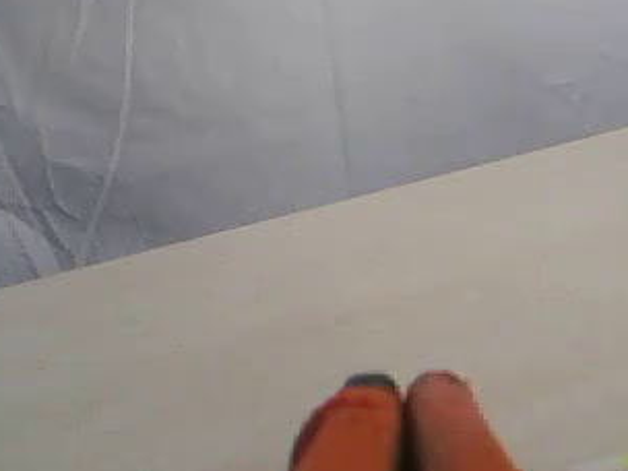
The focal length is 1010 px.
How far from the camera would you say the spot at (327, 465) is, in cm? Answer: That's 9.4 centimeters.
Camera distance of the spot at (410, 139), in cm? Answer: It's 86.6 centimeters away.
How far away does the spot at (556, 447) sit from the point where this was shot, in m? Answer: 0.457 meters or so.
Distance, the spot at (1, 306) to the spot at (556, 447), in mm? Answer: Approximately 366 millimeters.
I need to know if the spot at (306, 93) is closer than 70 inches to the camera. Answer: Yes.
